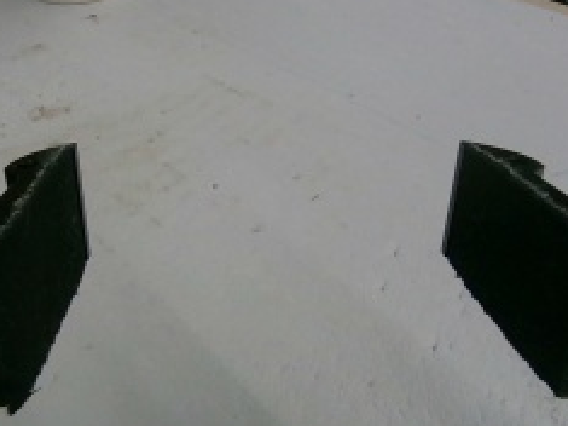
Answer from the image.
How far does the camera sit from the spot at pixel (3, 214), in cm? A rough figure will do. 8 cm
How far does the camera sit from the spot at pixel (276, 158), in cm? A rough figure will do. 25 cm
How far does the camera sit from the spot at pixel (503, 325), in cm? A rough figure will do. 10 cm
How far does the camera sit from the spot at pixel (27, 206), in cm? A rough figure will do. 8 cm
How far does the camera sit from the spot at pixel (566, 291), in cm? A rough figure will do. 8 cm
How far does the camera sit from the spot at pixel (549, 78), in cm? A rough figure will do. 33 cm
